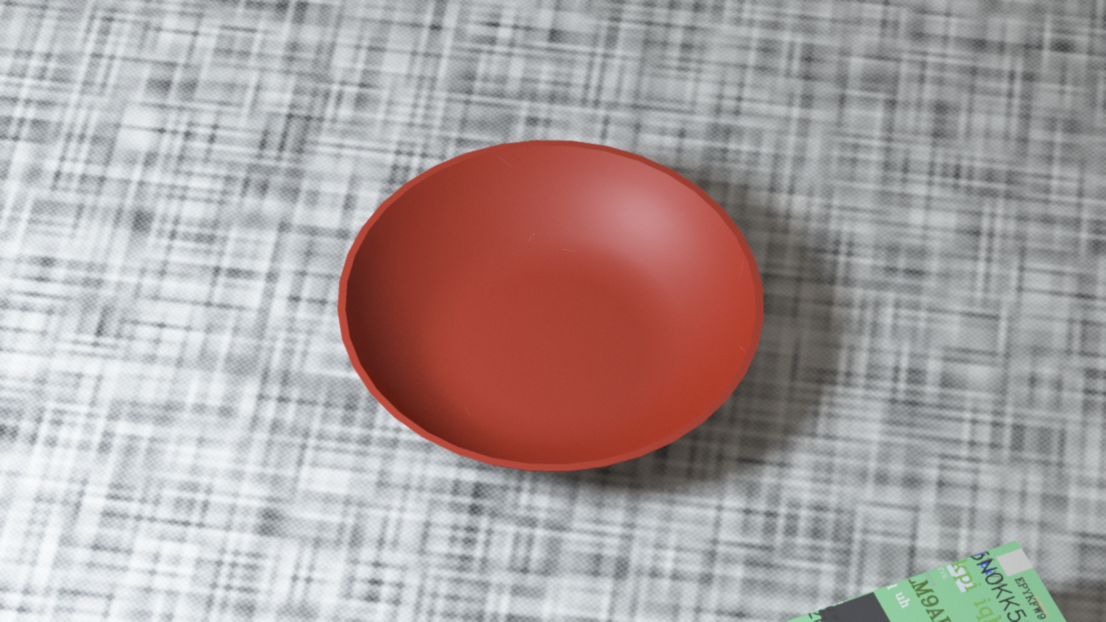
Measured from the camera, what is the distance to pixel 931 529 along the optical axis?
1367mm

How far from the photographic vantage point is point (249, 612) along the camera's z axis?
52.82 inches

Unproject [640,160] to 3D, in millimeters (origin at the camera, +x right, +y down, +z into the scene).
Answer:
(34, -58, 1436)

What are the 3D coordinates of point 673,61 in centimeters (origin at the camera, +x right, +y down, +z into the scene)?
(4.9, -10.1, 151.2)

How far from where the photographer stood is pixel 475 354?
141.1cm

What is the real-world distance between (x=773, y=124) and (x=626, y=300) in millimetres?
112

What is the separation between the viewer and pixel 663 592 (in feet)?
4.425

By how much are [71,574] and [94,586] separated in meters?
0.010

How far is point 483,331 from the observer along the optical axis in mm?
1418

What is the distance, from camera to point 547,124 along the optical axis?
1.490 metres

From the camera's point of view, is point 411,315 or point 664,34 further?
point 664,34

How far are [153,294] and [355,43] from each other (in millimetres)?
151

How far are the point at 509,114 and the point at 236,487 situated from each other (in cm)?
21.0

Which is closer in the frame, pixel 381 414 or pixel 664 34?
pixel 381 414

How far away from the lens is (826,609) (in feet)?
4.278

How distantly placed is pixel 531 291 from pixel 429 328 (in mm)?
43

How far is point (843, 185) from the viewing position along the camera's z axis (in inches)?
57.92

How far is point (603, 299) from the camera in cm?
142.9

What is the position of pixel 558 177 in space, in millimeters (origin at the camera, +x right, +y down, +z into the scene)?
(2, -51, 1443)

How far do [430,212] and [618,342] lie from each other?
3.50 inches
